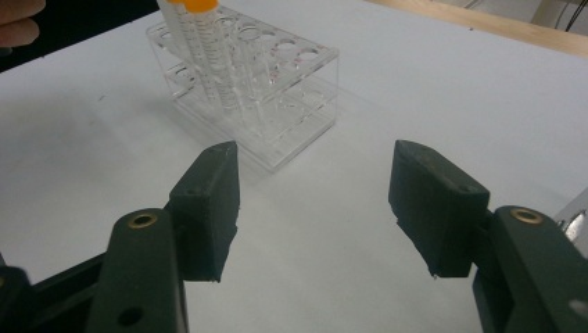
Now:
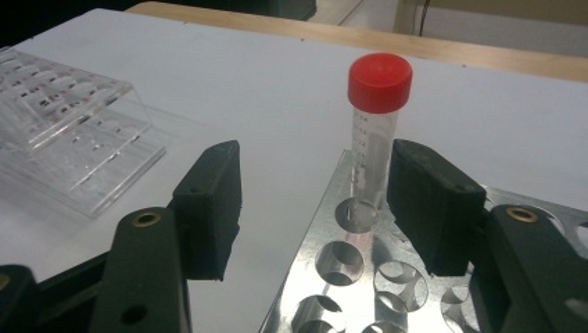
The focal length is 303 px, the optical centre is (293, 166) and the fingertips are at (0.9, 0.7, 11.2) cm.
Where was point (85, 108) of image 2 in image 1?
[296, 70]
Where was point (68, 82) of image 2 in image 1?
[274, 41]
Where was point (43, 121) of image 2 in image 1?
[261, 76]
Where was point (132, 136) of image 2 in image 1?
[318, 104]
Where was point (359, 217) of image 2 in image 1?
out of view
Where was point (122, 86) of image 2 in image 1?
[330, 54]
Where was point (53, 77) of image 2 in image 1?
[258, 33]
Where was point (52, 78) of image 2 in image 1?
[257, 34]
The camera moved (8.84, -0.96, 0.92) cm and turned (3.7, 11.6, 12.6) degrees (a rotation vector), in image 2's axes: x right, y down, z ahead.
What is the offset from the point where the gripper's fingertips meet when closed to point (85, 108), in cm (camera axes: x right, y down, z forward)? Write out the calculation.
Same point in image 1: (296, 70)
Lens distortion: small
Without the rotation = (296, 70) rotated by (-3.7, -11.6, -12.6) degrees = (216, 97)
Parallax in x = 216 - 85 = 131 px
Pixels from centre = 216 - 293 = -77 px
Depth = (focal length * move right - pixels from centre * move ahead) / parallax = (303 * 8.84 - (-77) * 0.92) / 131 = (2678.52 - (-70.84)) / 131 = 2749.36 / 131 = 21.0 cm
Right of the camera: about -14.6 cm
Down from the camera: about -4.0 cm
From the fingertips = (right, down, depth) - fingertips = (-14.6, -4.0, 21.0) - (0.9, 0.7, 11.2) = (-15.5, -4.7, 9.8) cm
Between the fingers? no
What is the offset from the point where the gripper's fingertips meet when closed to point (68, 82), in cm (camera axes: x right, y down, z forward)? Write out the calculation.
Same point in image 1: (274, 41)
Lens distortion: small
Without the rotation = (274, 41) rotated by (-3.7, -11.6, -12.6) degrees = (187, 72)
Parallax in x = 187 - 68 = 119 px
Pixels from centre = 187 - 293 = -106 px
Depth = (focal length * move right - pixels from centre * move ahead) / parallax = (303 * 8.84 - (-106) * 0.92) / 119 = (2678.52 - (-97.52)) / 119 = 2776.04 / 119 = 23.3 cm
Right of the camera: about -17.5 cm
Down from the camera: about -6.6 cm
From the fingertips = (right, down, depth) - fingertips = (-17.5, -6.6, 23.3) - (0.9, 0.7, 11.2) = (-18.4, -7.3, 12.1) cm
Between the fingers? no
